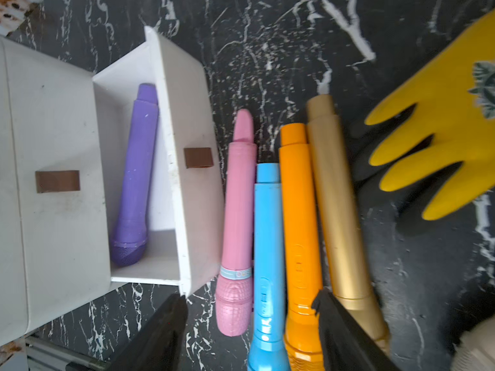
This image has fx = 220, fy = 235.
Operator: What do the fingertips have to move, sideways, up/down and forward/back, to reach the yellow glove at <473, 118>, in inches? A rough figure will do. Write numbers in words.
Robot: Right by six inches, up by two inches, forward by four inches.
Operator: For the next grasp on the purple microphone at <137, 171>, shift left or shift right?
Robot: Left.
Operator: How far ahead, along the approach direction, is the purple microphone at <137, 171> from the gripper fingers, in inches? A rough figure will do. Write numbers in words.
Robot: Eight inches.
